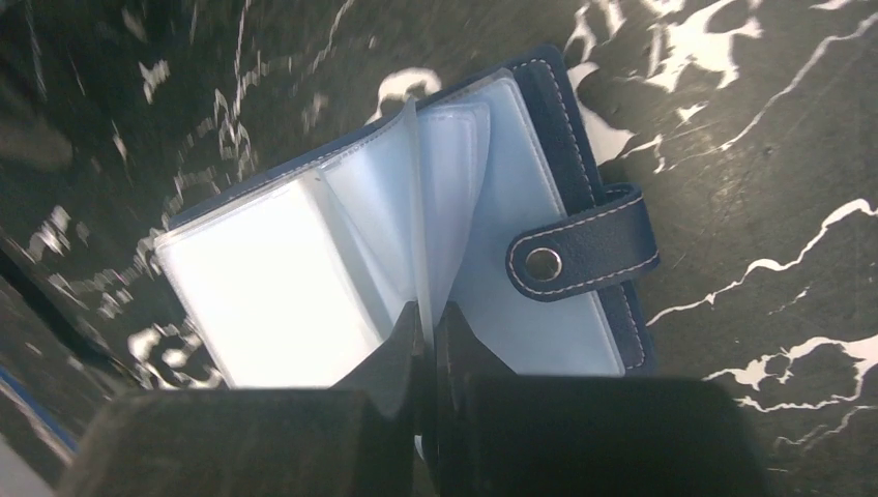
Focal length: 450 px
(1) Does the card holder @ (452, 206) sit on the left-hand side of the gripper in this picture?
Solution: No.
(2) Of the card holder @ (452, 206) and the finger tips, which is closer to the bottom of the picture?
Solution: The finger tips.
